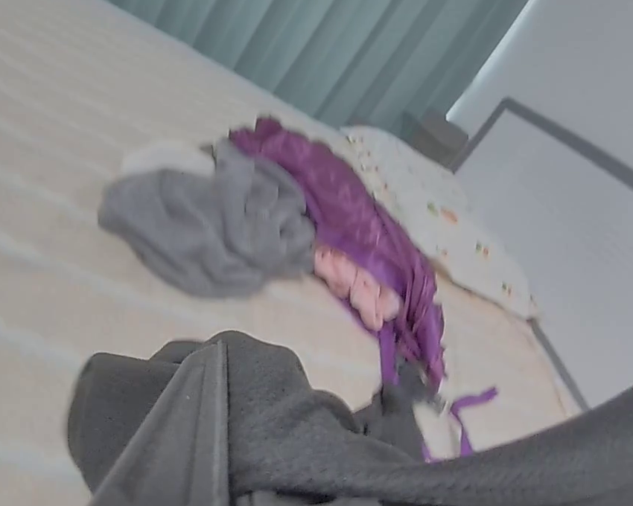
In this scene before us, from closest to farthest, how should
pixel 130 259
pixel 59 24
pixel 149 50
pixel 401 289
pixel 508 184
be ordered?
1. pixel 130 259
2. pixel 401 289
3. pixel 59 24
4. pixel 149 50
5. pixel 508 184

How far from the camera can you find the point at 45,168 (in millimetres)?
332

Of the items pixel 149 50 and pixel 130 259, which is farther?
pixel 149 50

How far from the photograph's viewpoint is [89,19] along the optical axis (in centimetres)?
70.7

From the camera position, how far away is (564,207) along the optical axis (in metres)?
0.988

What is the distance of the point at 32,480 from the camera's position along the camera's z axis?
17.7cm

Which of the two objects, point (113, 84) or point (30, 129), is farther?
point (113, 84)

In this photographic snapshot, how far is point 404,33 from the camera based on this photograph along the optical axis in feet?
4.688

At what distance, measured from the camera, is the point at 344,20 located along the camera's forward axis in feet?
4.398

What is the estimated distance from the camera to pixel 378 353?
1.642 feet

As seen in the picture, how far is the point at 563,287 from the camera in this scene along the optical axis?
0.912 m

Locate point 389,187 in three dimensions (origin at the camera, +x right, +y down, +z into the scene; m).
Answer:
(0.186, -0.158, 0.969)

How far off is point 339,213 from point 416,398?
0.241 metres

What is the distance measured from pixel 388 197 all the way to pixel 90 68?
28.18 inches

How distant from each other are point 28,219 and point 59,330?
11.4 centimetres

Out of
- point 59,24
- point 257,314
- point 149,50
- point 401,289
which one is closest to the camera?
point 257,314

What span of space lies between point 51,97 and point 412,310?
0.568m

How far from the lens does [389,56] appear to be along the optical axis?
1.488 meters

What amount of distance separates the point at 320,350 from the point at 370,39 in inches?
55.17

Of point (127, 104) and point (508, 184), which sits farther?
point (508, 184)

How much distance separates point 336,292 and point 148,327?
28.0 cm

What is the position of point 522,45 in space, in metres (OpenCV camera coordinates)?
(0.868, -0.772, 1.351)

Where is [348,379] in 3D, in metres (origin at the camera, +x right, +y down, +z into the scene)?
(0.036, 0.138, 0.430)
